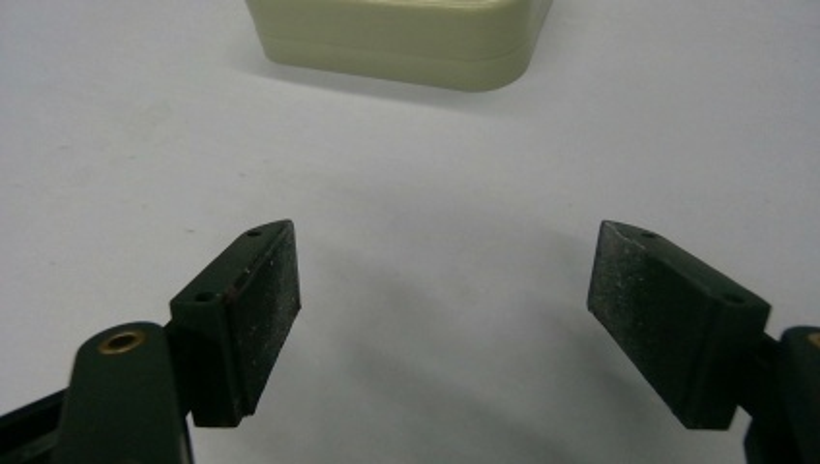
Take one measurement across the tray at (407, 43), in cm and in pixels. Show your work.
True span ≈ 11.5 cm
Edge pixels: (262, 45), (534, 45)
Span in the image = 534 − 262 = 272 px
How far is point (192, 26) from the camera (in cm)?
21.8
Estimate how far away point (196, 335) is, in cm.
6.4
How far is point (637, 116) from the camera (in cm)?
14.6
